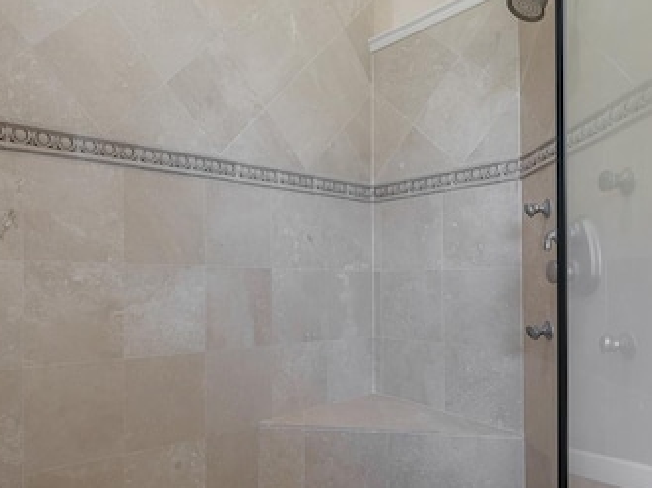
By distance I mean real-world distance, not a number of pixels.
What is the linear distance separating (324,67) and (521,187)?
0.90m

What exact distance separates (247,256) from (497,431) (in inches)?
40.8

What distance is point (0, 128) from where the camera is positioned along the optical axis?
114 centimetres

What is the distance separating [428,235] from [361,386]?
69cm

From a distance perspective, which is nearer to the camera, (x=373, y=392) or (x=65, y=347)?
(x=65, y=347)

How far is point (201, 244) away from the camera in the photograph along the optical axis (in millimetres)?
1558

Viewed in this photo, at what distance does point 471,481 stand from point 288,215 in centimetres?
111

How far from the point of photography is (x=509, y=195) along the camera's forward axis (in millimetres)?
1876

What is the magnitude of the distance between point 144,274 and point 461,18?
5.11ft

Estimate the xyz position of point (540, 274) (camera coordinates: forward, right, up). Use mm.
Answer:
(1700, 657, -115)

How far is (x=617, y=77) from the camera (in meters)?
0.95

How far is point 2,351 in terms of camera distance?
108 centimetres

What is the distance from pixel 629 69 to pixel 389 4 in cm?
184

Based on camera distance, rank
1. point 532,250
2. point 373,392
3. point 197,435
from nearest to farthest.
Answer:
1. point 197,435
2. point 532,250
3. point 373,392

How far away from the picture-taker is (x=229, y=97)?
1.72m

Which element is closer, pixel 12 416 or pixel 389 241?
pixel 12 416

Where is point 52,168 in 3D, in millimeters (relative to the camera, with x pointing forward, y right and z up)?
(1222, -742, 203)

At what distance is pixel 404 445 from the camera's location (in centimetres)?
165

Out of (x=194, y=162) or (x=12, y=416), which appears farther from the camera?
(x=194, y=162)

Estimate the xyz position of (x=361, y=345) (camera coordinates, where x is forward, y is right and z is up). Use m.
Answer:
(2.11, 0.13, -0.45)

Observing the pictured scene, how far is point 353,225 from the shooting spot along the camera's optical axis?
2.16 m

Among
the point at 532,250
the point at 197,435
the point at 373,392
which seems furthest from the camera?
the point at 373,392

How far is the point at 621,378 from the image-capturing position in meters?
0.88
